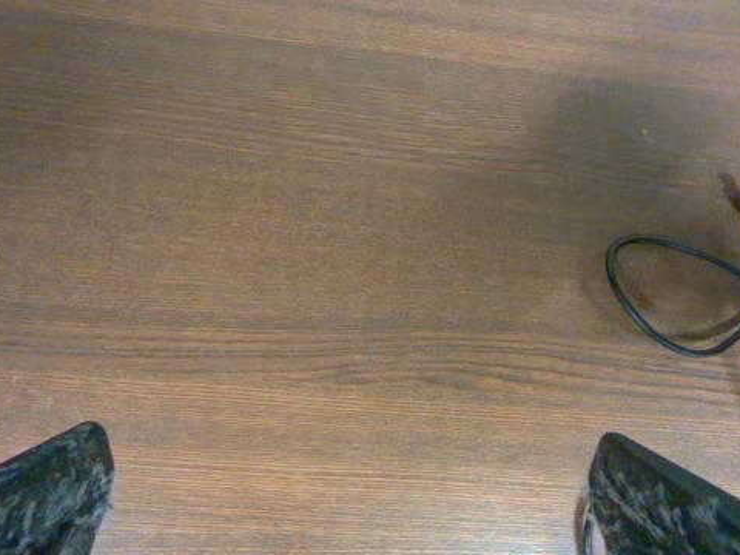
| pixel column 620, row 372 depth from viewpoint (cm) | 38 |
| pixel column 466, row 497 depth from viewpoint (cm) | 35 |
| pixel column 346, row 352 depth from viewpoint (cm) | 36 |
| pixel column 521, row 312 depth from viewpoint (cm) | 38 |
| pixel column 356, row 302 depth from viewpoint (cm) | 37 |
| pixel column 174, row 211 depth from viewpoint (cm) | 37 |
